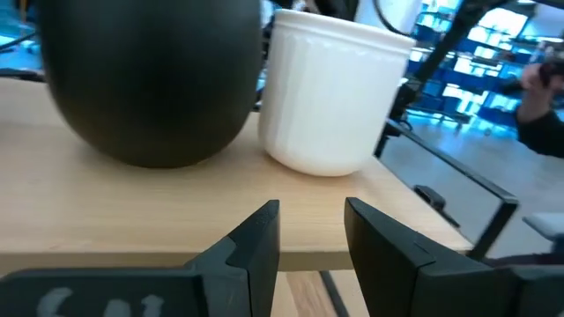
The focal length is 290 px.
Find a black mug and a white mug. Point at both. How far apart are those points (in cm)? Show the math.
Black mug: at (151, 80), depth ≈ 12.1 cm
White mug: at (335, 98), depth ≈ 16.2 cm
Gap across the image ≈ 8.6 cm
Depth gap = 16.2 - 12.1 = 4.1 cm
Straight-line distance = sqrt(gap across the image^2 + depth gap^2) = sqrt(8.6^2 + 4.1^2) = 9.5 cm
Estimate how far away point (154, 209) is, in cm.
12.9
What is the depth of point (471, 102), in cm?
424.9
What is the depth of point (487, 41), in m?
3.936
